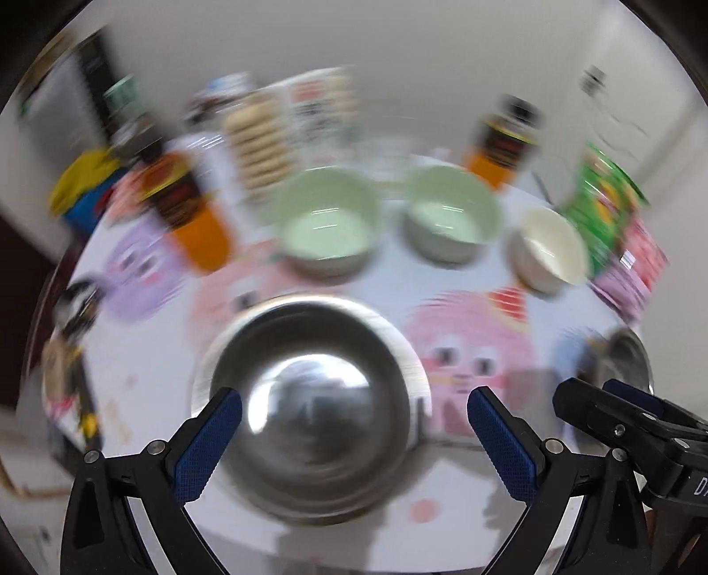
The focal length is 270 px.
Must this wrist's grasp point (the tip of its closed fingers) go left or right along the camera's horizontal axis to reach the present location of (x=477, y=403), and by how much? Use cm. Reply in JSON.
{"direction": "right", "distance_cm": 4.9}

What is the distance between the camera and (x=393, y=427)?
215 mm

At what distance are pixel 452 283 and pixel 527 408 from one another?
0.569 feet

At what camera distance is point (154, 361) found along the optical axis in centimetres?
24.0

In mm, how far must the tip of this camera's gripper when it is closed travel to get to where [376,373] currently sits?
115

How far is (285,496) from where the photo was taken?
0.179 m

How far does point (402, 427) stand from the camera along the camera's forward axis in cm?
20.5

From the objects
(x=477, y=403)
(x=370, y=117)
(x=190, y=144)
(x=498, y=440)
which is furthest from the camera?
(x=190, y=144)

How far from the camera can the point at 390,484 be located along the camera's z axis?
17.6 cm

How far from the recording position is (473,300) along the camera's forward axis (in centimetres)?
29.3

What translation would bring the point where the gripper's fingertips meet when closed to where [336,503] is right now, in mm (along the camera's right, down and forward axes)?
(-15, 116, 45)

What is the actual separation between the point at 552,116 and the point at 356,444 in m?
1.091

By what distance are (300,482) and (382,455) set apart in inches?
3.18

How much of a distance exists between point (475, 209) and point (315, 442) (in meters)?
0.319

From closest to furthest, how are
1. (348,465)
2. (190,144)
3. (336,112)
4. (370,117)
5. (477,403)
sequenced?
1. (477,403)
2. (348,465)
3. (336,112)
4. (370,117)
5. (190,144)

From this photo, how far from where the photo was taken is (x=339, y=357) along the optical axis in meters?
0.259

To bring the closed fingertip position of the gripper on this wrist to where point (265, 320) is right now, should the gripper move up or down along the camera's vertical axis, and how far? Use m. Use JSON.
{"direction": "up", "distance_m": 0.026}

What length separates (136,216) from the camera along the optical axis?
11.92 inches

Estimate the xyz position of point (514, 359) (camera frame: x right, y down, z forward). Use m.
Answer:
(0.182, 0.056, 0.273)

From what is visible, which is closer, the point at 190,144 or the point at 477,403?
the point at 477,403

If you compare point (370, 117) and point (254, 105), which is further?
point (370, 117)

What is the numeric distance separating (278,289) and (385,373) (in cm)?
14.1

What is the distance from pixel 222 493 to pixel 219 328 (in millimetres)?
174

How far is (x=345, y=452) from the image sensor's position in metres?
0.229

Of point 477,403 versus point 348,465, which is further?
point 348,465

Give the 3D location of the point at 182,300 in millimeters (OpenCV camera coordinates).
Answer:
(-198, -12, 266)

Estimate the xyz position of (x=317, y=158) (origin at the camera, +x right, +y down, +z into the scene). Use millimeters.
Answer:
(-46, -184, 289)
